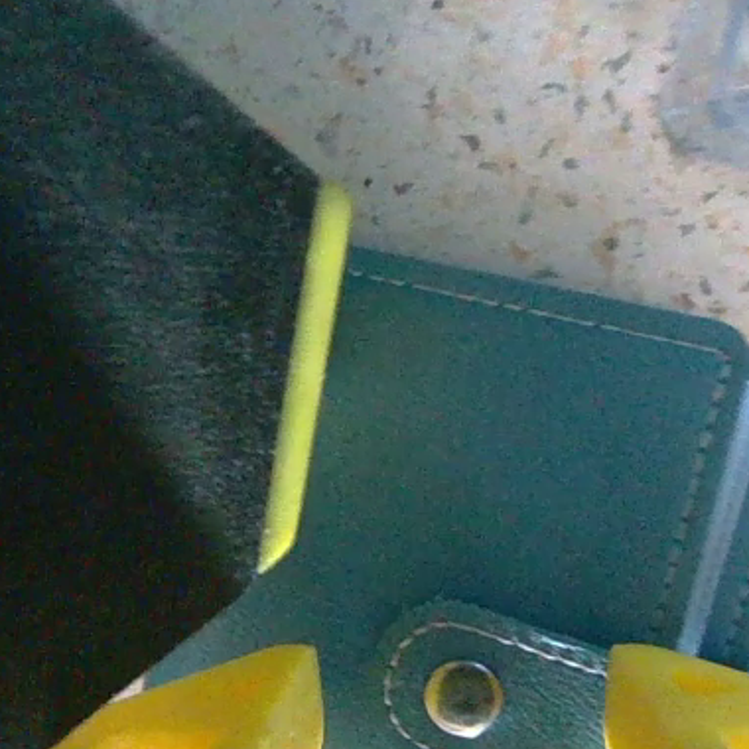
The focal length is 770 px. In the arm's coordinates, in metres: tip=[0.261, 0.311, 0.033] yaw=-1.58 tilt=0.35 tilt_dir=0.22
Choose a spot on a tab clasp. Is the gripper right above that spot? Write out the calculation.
Tab clasp: at (533, 716)
Going straight down, the gripper lands at: (463, 669)
Offset right in the image ≈ 0.008 m
Offset up in the image ≈ -0.006 m
Image right, in the arm's axes = (cos(yaw), sin(yaw)) = (cos(-1.58), sin(-1.58)) = (-0.009, -1.000)
Image up, in the arm's axes = (-sin(yaw), cos(yaw)) = (1.000, -0.009)
Move = offset right × image right + offset up × image up = 0.008 × (-0.009, -1.000) + (-0.006) × (1.000, -0.009) = (-0.006, -0.008) m
Goal = tip + move = (0.261, 0.311) + (-0.006, -0.008) = (0.255, 0.303) m
Distance to move = √((-0.006)² + (-0.008)²) = 0.010 m
Lined up (within 0.02 m)? 0.010 < 0.02, so yes
